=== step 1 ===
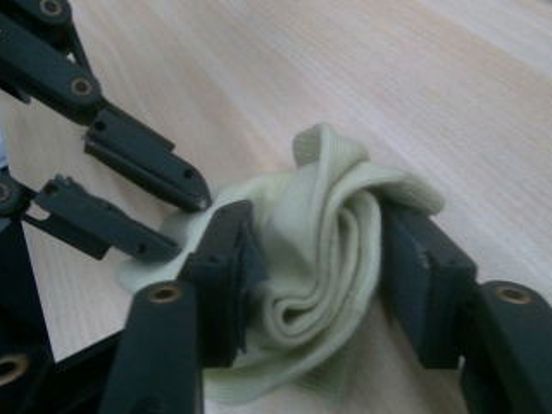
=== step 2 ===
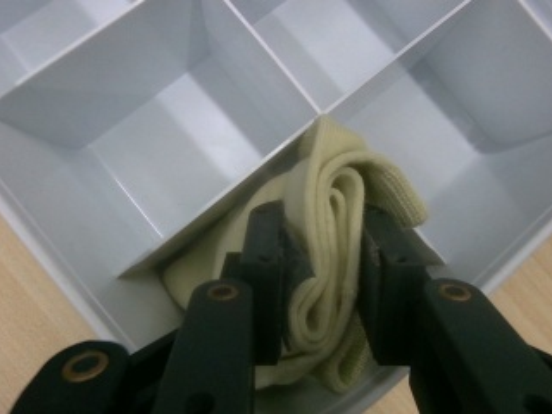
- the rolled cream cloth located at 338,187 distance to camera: 9.1cm.
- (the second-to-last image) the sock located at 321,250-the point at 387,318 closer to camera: The sock located at 321,250.
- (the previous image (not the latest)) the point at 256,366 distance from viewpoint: 8.4cm.
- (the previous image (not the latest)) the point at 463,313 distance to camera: 6.6cm.
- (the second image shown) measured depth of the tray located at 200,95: 16.5cm.
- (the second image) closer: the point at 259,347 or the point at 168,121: The point at 259,347.
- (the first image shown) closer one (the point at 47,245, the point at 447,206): The point at 447,206.
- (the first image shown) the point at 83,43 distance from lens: 21.6cm.
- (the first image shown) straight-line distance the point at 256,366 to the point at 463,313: 4.5cm.
